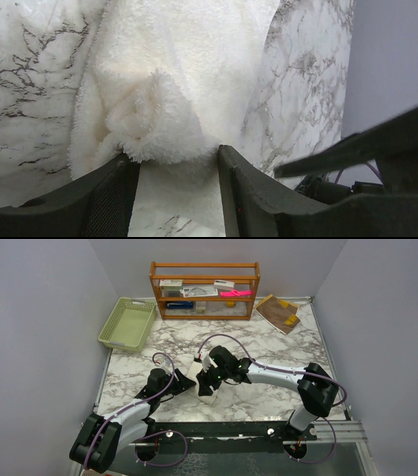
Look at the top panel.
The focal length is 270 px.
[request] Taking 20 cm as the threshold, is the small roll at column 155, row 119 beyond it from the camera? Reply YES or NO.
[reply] NO.
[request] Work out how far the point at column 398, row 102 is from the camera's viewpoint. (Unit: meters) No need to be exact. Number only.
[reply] 0.69
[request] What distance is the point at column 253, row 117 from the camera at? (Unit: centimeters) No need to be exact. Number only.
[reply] 30
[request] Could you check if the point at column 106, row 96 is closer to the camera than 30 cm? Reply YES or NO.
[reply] YES.
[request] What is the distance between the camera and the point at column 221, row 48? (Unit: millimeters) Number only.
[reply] 205
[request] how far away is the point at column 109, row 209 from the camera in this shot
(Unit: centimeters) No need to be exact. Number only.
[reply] 9
